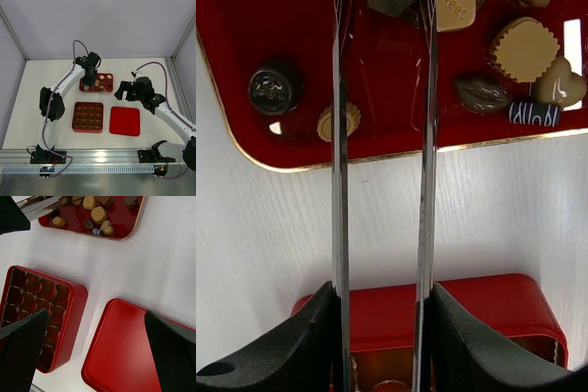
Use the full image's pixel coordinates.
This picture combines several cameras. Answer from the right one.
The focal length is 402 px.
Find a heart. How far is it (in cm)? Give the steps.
Pixel: (560, 85)
Edge pixels: (544, 74), (576, 101)
Size in pixels = √((576 − 544)² + (101 − 74)²) = 42 px
Actual size ≈ 2.3 cm
Depth = focal length × actual size / size in pixels = 402 × 2.3 / 42 = 22.0 cm
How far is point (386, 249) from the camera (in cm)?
27.2
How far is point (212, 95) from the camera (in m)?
0.225
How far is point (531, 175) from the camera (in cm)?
24.4
